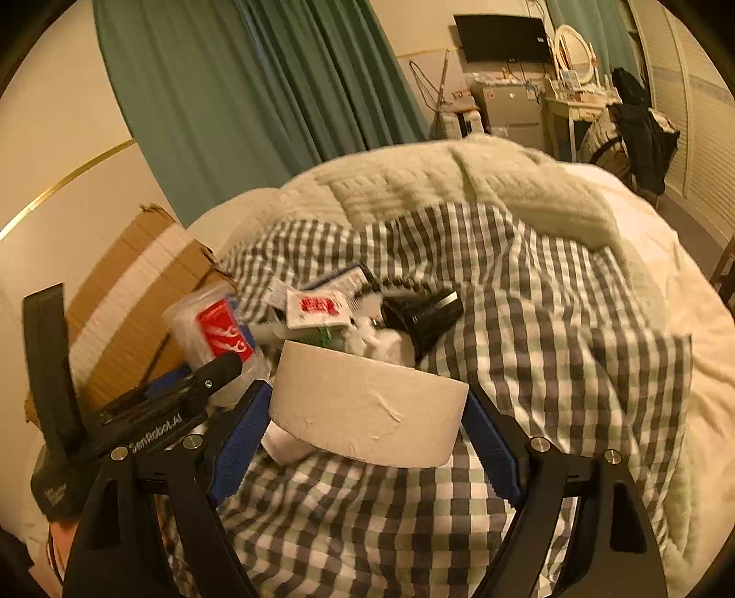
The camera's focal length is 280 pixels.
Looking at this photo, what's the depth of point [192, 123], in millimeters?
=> approximately 925 millimeters
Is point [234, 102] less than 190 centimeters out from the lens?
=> yep
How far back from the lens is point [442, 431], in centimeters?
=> approximately 8.5 centimeters
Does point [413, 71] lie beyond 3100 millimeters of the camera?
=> nope
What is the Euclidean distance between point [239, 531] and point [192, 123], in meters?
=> approximately 1.471 meters
